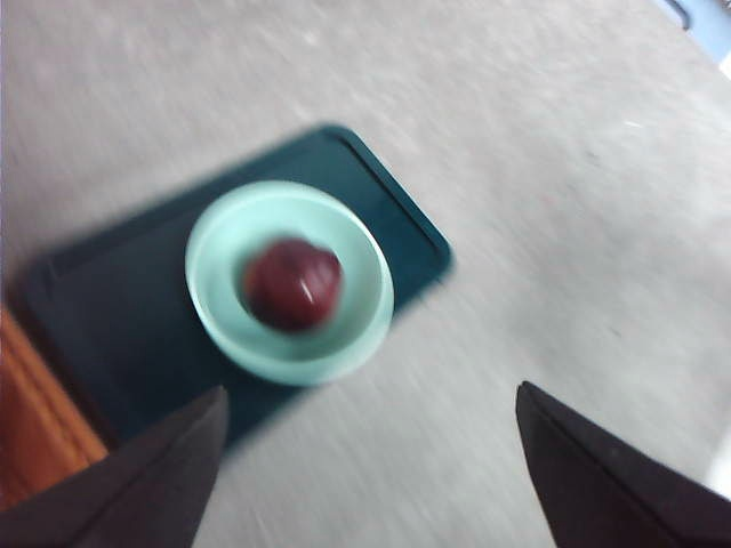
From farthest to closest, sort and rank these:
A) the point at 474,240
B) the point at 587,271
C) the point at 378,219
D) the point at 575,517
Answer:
the point at 587,271 > the point at 474,240 > the point at 378,219 > the point at 575,517

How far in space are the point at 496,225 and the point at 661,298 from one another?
0.18 metres

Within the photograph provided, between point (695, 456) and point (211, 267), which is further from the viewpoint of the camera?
point (695, 456)

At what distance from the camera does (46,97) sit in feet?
1.21

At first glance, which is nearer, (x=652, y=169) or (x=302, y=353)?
(x=302, y=353)

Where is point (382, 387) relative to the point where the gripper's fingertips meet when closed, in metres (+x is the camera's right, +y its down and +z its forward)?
(0.004, 0.050, 0.241)

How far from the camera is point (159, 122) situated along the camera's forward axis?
1.282 ft

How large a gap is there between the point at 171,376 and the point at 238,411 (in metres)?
0.04

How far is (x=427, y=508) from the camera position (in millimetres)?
338

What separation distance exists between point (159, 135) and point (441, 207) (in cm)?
23.1

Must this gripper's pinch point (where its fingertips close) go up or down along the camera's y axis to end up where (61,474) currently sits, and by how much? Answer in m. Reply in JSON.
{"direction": "down", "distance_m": 0.063}

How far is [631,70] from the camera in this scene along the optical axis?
648 mm

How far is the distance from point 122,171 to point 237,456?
21.0cm

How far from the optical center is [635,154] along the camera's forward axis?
577mm

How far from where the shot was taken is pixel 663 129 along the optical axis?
2.022ft

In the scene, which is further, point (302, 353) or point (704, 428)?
point (704, 428)

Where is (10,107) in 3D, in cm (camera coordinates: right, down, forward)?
(-24.9, -11.5, 35.6)

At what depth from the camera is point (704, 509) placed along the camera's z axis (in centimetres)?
7.2

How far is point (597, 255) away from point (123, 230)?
1.325 feet

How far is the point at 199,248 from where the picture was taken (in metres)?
0.31

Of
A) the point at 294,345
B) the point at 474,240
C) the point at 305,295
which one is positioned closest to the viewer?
the point at 305,295

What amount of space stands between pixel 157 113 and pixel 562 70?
44.5 centimetres

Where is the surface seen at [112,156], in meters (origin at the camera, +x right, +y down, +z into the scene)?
(-0.184, -0.083, 0.367)

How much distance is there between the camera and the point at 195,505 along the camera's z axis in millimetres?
105

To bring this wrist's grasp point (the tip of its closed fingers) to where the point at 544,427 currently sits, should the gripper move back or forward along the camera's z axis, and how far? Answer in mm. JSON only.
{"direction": "back", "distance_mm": 20}

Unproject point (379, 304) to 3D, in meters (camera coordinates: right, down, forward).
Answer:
(0.003, 0.019, 0.332)

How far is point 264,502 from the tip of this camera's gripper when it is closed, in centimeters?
22.3
